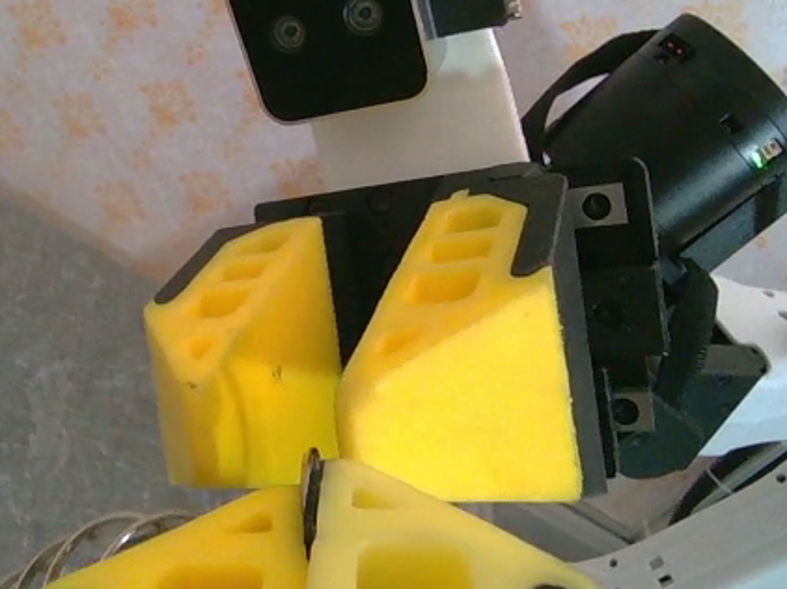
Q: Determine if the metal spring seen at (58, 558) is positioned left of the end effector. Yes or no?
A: yes
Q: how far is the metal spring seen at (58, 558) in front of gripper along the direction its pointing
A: 224 mm
